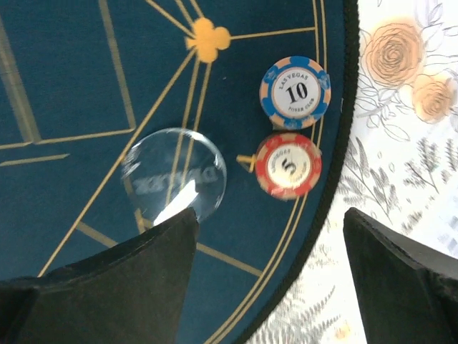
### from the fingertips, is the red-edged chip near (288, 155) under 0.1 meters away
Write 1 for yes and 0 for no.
1

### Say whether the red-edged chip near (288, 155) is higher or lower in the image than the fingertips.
higher

